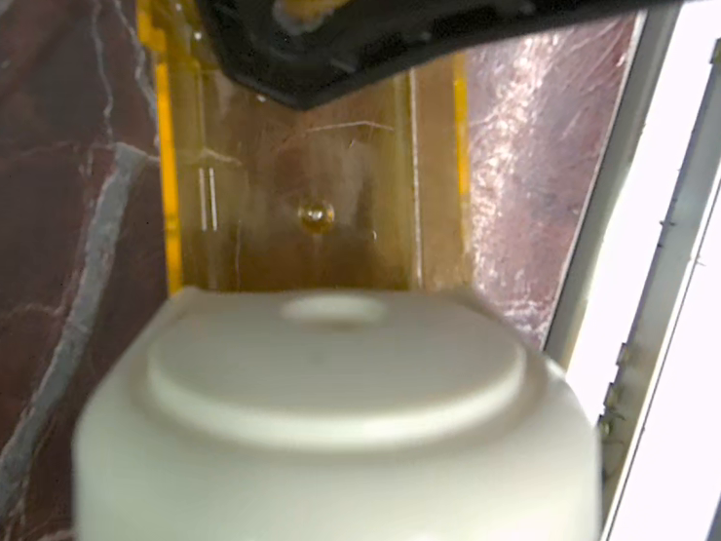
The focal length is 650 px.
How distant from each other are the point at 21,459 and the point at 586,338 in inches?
4.48

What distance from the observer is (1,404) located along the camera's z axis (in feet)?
0.419

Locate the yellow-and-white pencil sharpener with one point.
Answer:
[340, 507]

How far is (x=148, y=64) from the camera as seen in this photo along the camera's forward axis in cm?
11.9

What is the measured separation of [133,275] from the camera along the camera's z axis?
4.95 inches

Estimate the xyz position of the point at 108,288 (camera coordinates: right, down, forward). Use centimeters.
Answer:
(-4.9, 0.2, 12.6)

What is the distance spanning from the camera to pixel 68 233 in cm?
12.3

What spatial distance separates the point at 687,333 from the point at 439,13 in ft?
0.331

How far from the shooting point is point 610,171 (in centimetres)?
13.3

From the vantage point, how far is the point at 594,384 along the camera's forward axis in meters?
0.140

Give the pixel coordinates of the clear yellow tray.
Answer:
(307, 182)

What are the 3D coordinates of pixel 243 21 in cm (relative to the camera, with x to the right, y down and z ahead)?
(-1.5, -3.0, 8.0)

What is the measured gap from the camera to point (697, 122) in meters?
0.133

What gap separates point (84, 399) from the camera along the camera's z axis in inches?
5.10

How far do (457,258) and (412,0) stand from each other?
2.65 inches

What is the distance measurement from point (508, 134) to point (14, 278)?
0.099 m
